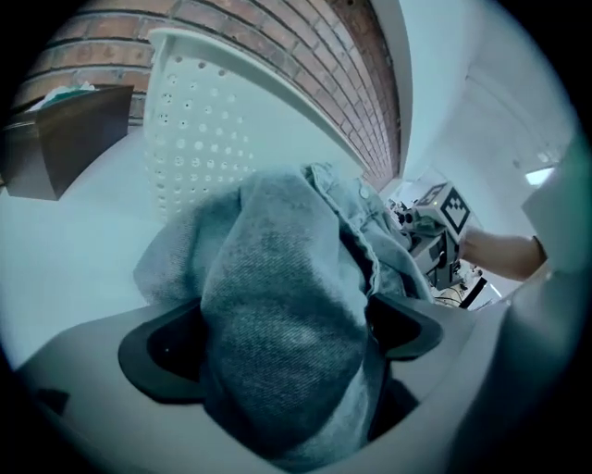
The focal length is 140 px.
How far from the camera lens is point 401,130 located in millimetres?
807

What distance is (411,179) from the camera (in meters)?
2.198

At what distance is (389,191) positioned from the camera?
2377mm

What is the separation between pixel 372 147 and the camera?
2.904 ft

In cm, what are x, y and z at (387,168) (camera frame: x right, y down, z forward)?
(120.4, -84.9, 150.6)

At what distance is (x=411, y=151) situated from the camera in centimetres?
109.4

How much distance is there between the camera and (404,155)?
1222mm

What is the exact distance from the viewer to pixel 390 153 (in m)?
1.176

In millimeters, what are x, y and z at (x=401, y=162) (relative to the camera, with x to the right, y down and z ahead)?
(1457, -962, 1481)

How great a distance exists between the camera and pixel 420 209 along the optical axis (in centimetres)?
18.1

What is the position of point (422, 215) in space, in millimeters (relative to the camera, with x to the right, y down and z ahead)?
(210, -30, 179)

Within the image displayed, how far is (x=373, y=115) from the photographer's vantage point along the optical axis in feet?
1.936
